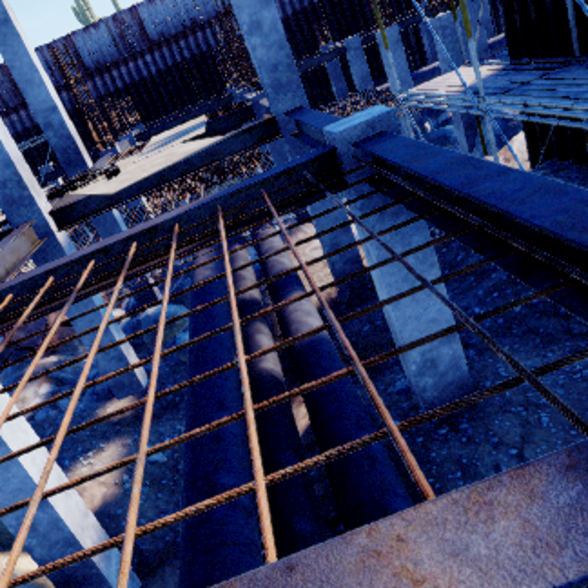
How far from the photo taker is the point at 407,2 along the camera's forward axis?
33262 mm

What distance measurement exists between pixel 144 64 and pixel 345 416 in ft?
100

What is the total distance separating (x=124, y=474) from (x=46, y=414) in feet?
10.7

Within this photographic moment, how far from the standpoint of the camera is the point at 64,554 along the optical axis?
671cm

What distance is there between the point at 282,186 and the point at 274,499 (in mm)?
3112

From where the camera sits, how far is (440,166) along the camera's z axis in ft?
12.6

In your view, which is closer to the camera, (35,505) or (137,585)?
(35,505)

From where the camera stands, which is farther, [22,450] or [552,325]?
[552,325]

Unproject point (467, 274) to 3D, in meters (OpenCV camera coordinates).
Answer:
(2.85, -0.27, 9.70)

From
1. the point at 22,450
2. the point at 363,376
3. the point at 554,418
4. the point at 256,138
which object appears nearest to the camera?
the point at 363,376

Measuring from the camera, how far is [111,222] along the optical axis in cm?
1534

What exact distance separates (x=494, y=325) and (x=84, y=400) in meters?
8.83

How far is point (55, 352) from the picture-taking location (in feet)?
54.5

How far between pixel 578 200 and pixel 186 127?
14.2m

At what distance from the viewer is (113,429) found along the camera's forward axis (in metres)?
11.6

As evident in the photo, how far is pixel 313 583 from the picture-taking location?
4.16 feet

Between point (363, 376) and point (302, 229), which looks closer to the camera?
point (363, 376)

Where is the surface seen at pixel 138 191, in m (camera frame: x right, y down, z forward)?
(-2.81, -1.81, 10.59)

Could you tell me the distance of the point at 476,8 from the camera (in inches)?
967

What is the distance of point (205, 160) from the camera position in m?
10.6

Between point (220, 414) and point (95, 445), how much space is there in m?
6.11

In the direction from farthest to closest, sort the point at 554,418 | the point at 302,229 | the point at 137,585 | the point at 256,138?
the point at 302,229
the point at 256,138
the point at 137,585
the point at 554,418

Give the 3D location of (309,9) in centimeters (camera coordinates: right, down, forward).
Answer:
(79, -1517, 3259)
